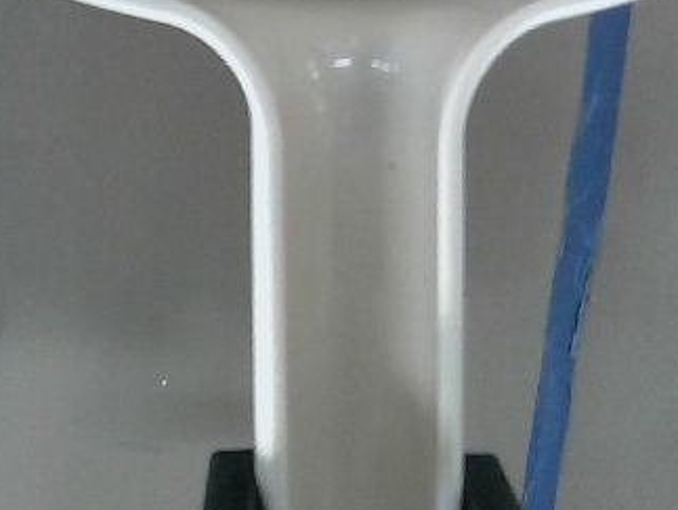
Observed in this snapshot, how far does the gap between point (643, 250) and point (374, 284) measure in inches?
5.60

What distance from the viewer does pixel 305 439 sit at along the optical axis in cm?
14.3

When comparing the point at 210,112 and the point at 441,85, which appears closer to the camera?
the point at 441,85

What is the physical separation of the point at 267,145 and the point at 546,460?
0.16m

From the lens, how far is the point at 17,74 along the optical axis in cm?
24.8

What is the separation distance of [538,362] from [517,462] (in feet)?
0.09

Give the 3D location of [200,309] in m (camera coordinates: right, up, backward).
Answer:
(-0.037, -0.015, -0.258)

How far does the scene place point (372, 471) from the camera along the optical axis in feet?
0.47

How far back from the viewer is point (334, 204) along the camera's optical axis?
0.14 metres

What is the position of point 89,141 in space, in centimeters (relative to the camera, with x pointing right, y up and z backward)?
(-6.5, 3.0, -25.1)

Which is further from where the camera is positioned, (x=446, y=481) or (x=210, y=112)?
(x=210, y=112)

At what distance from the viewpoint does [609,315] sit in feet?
0.87

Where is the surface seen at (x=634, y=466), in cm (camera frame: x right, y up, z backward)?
(8.1, -5.8, -27.0)

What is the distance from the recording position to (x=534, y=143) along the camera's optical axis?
25.9 cm

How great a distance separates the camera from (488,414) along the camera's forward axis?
10.47 inches

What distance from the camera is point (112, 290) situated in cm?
25.6

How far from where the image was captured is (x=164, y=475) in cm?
26.2

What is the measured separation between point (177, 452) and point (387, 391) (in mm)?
133

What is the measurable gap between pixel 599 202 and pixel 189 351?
11.5 cm

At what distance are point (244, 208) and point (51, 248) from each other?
0.05 metres
